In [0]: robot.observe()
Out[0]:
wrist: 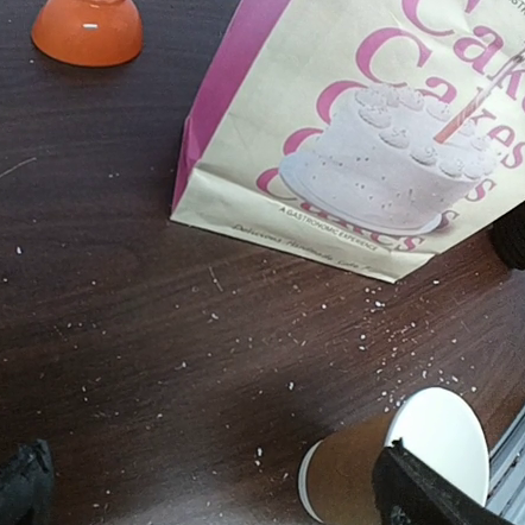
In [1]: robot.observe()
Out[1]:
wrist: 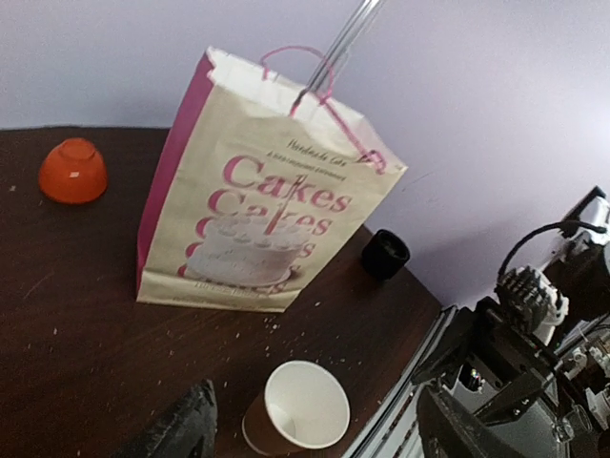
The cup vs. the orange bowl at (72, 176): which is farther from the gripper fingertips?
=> orange bowl
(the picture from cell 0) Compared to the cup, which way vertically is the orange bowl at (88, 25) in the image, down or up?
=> up
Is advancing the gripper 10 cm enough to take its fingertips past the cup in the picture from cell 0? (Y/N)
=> Y
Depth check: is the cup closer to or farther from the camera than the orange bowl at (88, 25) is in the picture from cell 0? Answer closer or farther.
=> closer
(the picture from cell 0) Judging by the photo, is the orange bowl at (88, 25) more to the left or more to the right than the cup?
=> left
